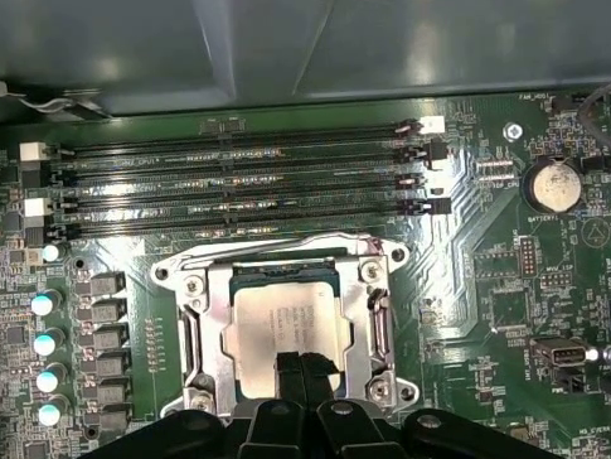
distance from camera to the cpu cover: 0.195 metres
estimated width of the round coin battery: 0.023 metres
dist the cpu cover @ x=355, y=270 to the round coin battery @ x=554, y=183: 0.088 metres
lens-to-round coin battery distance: 0.199 metres
